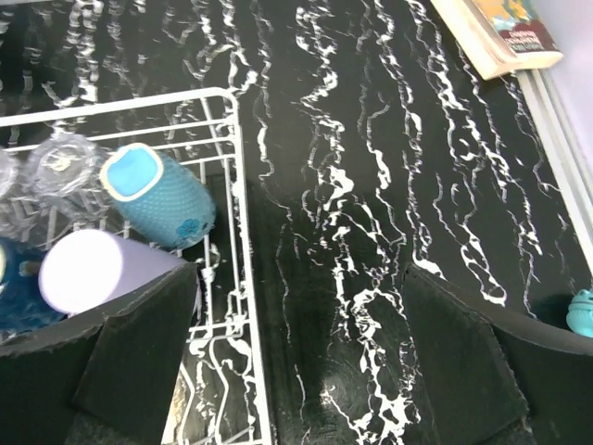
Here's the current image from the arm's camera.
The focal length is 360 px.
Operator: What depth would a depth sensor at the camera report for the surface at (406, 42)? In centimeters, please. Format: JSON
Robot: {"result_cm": 50.2}
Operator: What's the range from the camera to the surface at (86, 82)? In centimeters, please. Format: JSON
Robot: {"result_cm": 49.2}
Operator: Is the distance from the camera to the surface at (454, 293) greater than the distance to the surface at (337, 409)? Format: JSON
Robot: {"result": false}
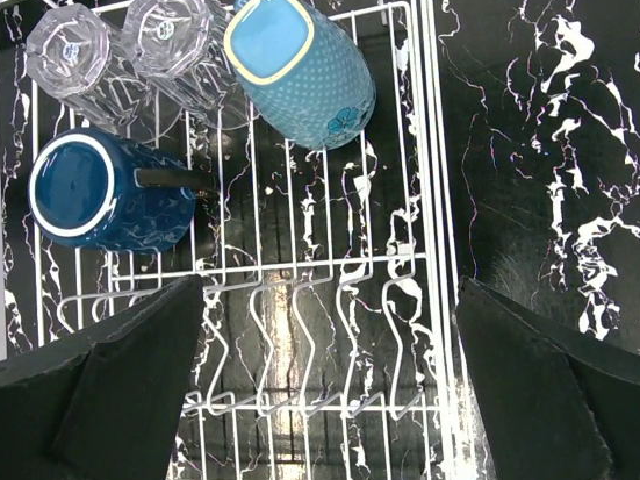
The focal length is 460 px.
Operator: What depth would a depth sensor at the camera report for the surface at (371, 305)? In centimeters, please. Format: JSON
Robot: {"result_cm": 36.1}
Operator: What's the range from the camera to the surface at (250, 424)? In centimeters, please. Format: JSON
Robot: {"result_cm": 38.4}
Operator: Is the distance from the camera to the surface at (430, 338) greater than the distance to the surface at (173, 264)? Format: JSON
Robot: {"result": false}
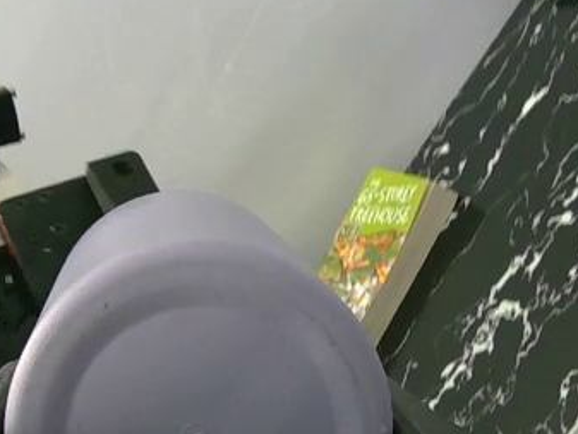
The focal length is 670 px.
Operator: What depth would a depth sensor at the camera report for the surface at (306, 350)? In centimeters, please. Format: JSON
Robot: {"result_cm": 9.9}
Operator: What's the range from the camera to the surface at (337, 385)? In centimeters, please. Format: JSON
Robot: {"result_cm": 10.0}
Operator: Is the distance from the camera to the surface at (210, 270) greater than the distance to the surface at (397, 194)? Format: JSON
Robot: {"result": false}
